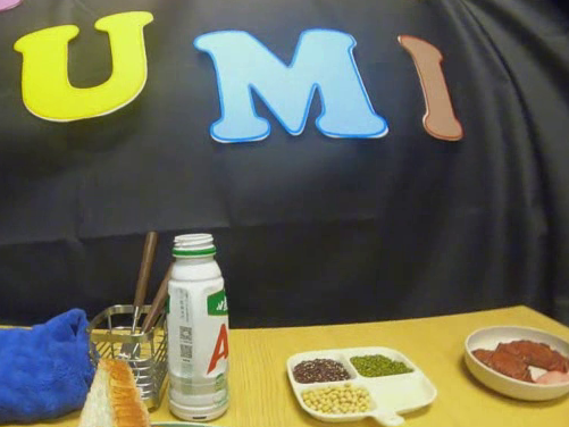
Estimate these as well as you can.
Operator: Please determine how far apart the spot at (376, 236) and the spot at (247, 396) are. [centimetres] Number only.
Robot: 51.2
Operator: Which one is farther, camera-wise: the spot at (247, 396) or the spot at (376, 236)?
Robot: spot at (376, 236)
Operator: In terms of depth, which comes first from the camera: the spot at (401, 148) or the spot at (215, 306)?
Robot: spot at (215, 306)
